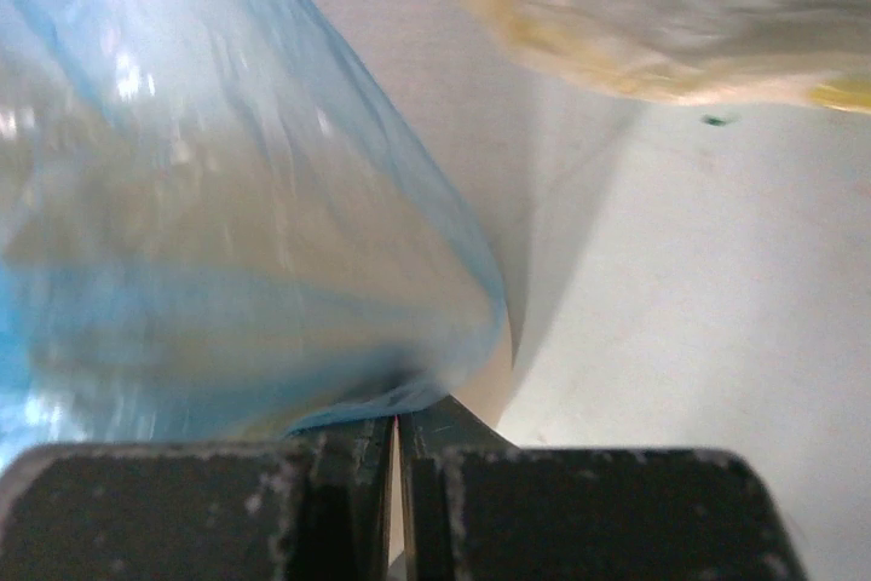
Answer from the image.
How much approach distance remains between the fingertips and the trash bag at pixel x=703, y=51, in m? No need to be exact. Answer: 0.14
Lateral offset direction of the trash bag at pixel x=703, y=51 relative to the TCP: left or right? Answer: right
